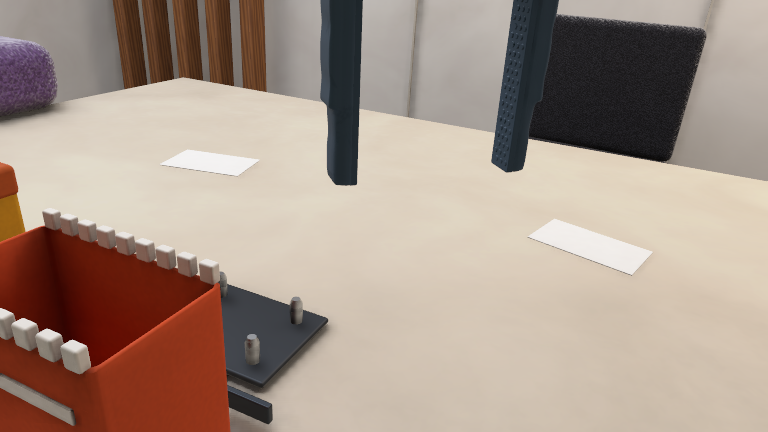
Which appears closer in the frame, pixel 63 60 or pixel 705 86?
pixel 705 86

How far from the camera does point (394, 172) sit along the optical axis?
1227 millimetres

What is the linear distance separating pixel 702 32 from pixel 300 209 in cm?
135.8

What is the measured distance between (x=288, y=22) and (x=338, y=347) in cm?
233.1

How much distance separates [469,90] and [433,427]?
6.688ft

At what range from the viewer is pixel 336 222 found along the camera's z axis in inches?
38.51

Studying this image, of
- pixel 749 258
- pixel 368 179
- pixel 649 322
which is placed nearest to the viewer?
pixel 649 322

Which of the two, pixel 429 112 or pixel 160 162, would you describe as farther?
pixel 429 112

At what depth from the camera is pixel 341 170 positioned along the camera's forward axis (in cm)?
25.8

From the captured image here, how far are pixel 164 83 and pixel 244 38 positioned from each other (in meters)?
0.78

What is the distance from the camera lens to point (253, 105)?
1.69 m

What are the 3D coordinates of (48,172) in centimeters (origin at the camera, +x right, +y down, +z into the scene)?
(-66.7, -8.6, 110.6)

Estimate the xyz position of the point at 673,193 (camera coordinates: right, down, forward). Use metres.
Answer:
(0.632, -0.049, 1.214)

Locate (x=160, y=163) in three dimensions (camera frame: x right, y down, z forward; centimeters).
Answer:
(-47.8, -11.2, 119.0)

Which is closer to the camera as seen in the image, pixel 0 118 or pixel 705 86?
pixel 0 118

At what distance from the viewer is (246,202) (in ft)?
3.39

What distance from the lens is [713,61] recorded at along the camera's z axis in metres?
2.00

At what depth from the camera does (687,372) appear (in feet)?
2.17

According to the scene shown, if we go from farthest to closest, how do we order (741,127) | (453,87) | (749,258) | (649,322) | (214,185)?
(453,87)
(741,127)
(214,185)
(749,258)
(649,322)

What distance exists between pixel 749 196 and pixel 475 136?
65.5 centimetres

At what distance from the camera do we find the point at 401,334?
2.283 ft

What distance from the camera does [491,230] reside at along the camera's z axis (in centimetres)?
98.7

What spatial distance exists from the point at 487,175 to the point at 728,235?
477 millimetres
